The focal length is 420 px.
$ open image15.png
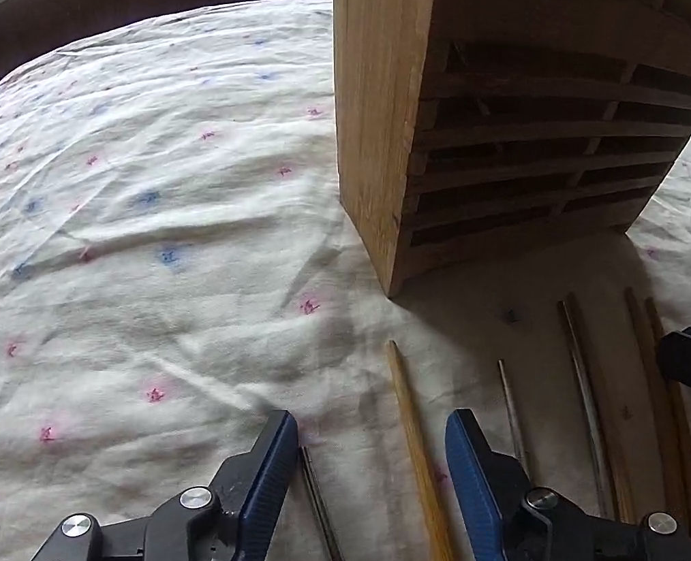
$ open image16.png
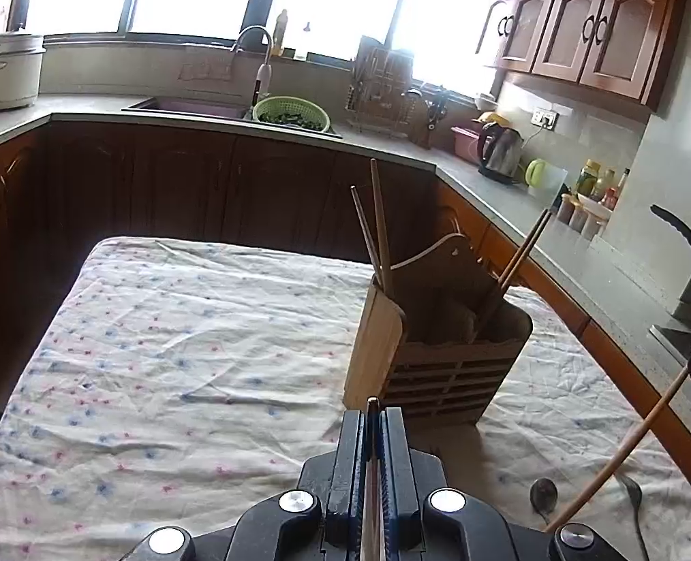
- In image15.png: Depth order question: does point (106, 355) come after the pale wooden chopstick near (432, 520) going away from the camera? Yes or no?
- yes
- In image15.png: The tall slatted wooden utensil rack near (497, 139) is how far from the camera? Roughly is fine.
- That's 11 centimeters.
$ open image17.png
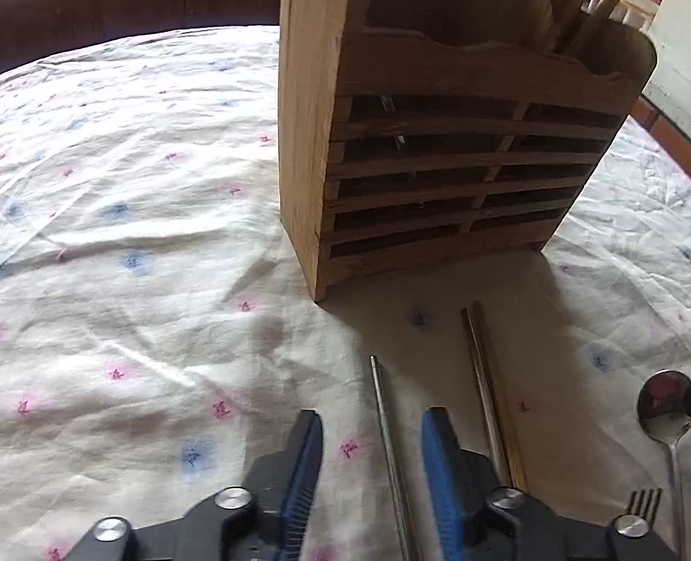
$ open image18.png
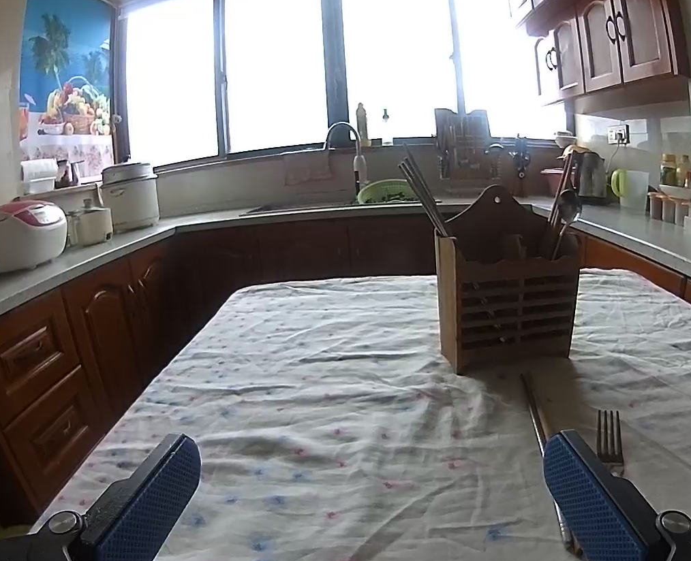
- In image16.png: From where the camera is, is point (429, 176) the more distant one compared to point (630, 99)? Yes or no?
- yes
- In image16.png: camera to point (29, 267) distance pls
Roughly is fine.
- Roughly 120 centimeters.
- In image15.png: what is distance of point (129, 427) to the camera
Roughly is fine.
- Point (129, 427) sits about 12 centimeters away.
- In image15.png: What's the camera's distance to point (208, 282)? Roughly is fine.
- Estimated at 15 centimeters.
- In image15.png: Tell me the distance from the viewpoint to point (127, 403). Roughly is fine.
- 12 centimeters.
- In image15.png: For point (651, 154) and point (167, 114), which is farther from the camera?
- Point (167, 114) lies farther out.
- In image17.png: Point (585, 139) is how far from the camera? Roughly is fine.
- 16 centimeters from the camera.
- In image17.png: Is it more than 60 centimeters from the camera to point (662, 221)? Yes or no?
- no
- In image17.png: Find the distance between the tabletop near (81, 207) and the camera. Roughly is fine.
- The camera is 20 centimeters from the tabletop near (81, 207).
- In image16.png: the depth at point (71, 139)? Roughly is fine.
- Somewhere near 119 centimeters.
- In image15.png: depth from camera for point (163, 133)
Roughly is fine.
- Around 21 centimeters.
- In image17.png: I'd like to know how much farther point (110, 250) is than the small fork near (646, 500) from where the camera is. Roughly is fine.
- Around 6 centimeters deeper.
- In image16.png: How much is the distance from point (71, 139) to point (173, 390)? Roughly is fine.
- The distance is about 129 centimeters.
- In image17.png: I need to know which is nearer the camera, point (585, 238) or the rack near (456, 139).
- The closer one is the rack near (456, 139).
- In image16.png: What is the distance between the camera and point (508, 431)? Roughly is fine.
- Close to 42 centimeters.
